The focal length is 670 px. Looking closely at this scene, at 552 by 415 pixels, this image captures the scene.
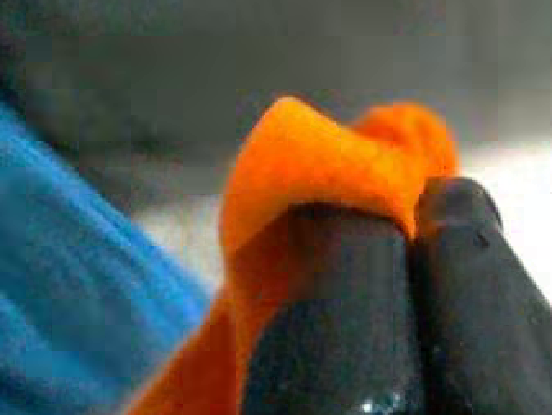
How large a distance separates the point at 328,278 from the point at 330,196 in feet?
0.043

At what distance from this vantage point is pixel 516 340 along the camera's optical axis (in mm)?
60

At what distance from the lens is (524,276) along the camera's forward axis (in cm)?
6.8

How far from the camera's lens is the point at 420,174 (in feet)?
0.281

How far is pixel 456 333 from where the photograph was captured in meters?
0.062

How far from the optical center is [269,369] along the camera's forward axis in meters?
0.061

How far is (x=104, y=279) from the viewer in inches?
23.07

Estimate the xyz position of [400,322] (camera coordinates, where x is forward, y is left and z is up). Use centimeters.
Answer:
(6.3, -1.2, -1.1)

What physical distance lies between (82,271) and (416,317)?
0.533 metres

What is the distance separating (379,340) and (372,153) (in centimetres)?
2.9

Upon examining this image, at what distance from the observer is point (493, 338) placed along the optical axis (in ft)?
0.197

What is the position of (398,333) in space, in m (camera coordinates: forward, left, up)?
(0.062, -0.011, -0.012)

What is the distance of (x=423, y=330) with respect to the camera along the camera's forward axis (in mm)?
66

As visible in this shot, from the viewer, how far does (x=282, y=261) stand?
0.077 meters

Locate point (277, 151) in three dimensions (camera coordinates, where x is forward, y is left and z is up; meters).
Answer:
(0.083, 0.000, 0.007)
